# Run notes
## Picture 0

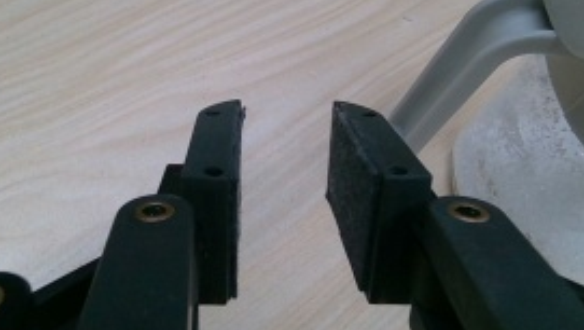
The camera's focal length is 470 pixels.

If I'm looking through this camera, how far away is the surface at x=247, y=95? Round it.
About 8 inches from the camera.
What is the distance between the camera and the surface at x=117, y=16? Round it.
Approximately 9 inches.
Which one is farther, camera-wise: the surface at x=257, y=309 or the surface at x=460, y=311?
The surface at x=257, y=309 is farther.
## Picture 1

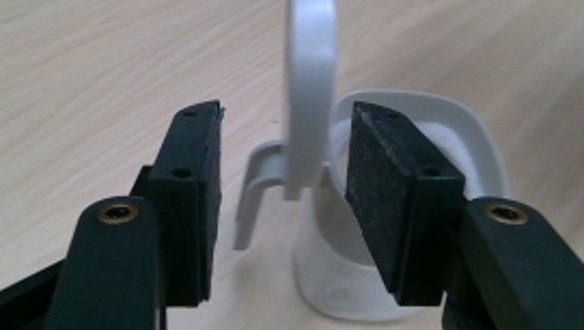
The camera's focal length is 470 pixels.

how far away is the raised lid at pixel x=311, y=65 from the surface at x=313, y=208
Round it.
It's about 4 inches.
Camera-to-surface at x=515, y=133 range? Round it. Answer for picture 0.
7 inches, roughly.
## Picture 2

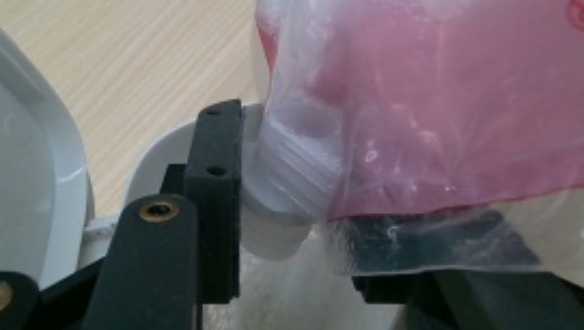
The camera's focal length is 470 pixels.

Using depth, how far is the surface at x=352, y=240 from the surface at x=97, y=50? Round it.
roughly 12 inches
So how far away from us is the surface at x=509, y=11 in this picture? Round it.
Close to 3 inches.
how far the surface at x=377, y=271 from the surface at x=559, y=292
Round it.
Just about 1 inch.
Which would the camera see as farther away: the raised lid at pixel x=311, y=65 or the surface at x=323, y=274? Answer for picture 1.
The surface at x=323, y=274, it's more distant.
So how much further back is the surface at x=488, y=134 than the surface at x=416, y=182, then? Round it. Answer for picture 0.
The surface at x=488, y=134 sits 4 inches further back.
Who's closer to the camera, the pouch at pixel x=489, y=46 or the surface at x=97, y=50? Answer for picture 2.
Closer: the pouch at pixel x=489, y=46
